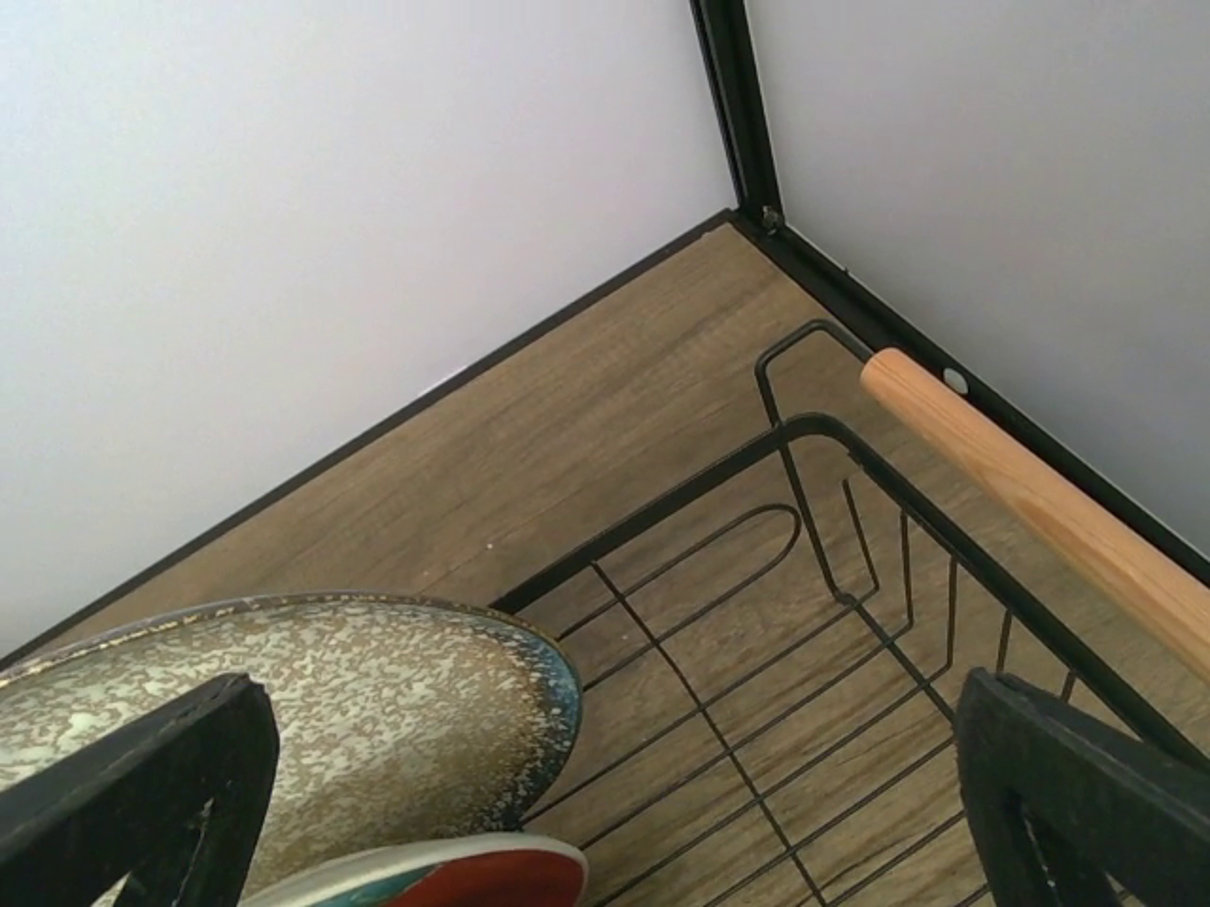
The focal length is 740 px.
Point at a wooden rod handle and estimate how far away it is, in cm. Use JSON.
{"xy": [1148, 586], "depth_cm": 19.5}
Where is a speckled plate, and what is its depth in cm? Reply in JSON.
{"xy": [426, 713], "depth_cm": 30.8}
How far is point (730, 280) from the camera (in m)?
0.59
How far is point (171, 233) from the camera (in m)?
0.50
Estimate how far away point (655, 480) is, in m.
0.51
